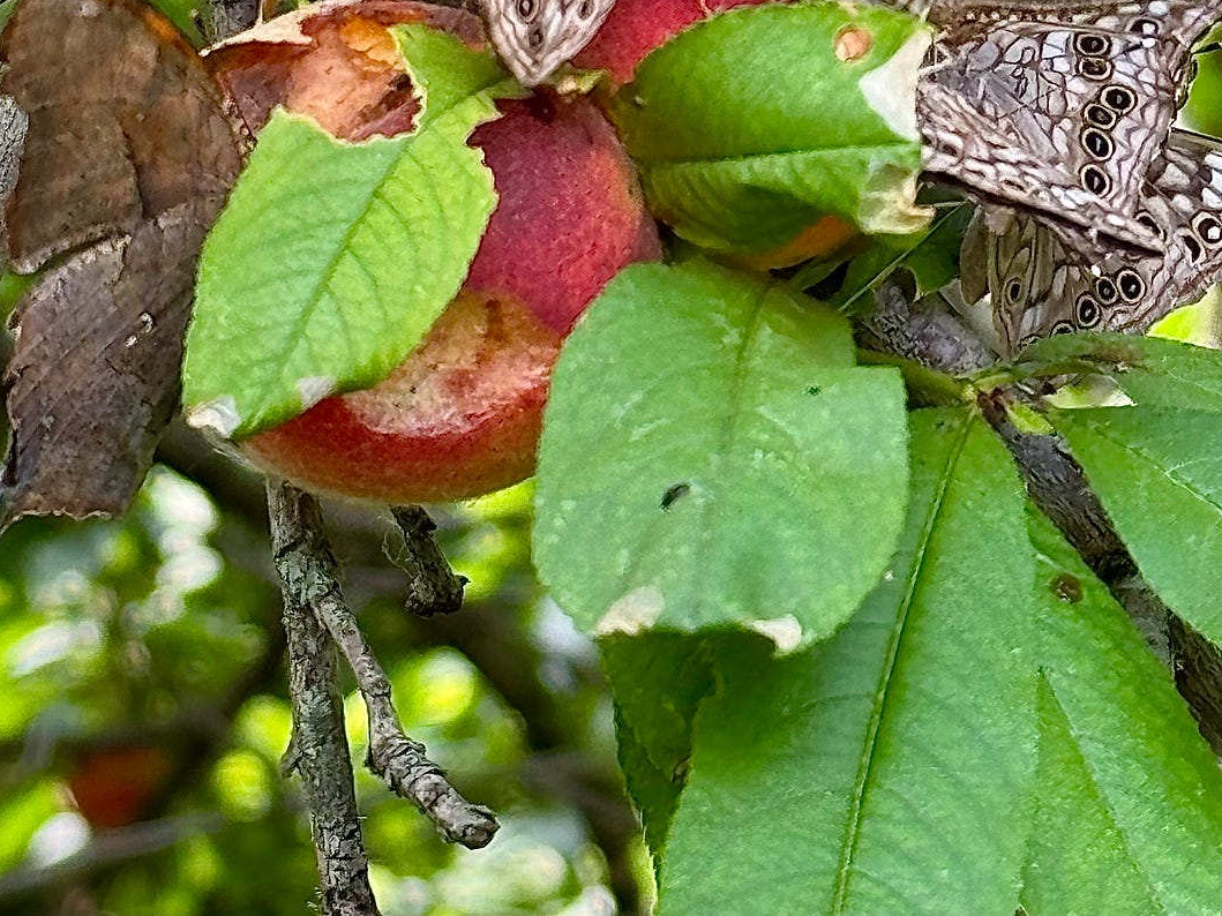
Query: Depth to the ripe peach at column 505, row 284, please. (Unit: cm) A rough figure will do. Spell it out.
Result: Twenty-eight centimetres.
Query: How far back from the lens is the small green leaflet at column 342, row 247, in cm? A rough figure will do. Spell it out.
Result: Twenty-six centimetres.
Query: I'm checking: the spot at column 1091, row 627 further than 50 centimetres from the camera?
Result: No.
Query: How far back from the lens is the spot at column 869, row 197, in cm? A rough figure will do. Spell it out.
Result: Twenty-six centimetres.
